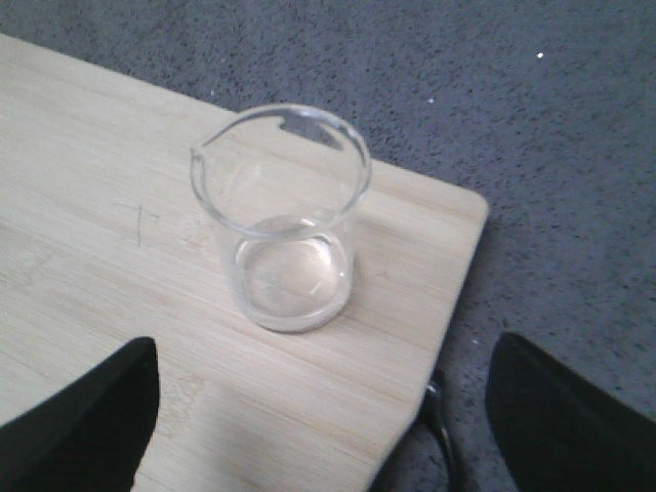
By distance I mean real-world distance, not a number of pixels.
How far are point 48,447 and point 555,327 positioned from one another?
0.176 metres

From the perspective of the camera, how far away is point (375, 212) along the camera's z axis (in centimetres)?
20.2

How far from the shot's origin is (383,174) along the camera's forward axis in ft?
0.705

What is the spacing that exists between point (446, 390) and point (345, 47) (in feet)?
0.697

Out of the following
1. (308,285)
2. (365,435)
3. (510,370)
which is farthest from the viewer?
(308,285)

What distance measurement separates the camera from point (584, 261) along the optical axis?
213 mm

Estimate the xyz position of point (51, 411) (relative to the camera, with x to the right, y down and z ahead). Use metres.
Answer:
(-0.045, 0.028, 0.082)

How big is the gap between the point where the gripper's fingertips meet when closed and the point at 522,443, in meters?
0.042

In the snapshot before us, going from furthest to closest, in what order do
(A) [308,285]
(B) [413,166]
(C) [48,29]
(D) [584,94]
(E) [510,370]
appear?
(C) [48,29] → (D) [584,94] → (B) [413,166] → (A) [308,285] → (E) [510,370]

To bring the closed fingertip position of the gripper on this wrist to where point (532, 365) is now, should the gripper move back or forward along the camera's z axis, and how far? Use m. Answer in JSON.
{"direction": "back", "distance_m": 0.021}

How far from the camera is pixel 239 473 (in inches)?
5.71

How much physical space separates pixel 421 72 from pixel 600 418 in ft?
0.806

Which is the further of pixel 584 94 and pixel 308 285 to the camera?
pixel 584 94

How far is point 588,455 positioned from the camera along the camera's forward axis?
77mm

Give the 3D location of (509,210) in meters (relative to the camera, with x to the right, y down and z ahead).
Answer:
(0.081, -0.011, 0.229)

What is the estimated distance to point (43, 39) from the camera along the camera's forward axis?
303mm

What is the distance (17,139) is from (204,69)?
0.106 meters

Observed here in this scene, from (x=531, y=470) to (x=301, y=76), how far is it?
9.43 inches

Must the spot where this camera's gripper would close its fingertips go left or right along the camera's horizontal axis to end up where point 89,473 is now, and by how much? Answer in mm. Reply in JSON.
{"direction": "left", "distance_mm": 40}

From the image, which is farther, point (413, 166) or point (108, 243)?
point (413, 166)

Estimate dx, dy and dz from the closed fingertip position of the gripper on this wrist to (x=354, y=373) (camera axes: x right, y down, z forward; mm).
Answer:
(7, 13, 45)

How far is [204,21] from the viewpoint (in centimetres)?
31.8

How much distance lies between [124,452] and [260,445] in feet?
0.203

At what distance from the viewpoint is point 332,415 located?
15.5 cm

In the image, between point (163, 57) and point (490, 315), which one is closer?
point (490, 315)

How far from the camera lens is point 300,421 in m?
0.153

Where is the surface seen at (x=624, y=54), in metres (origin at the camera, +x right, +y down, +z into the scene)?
(0.176, -0.109, 0.305)
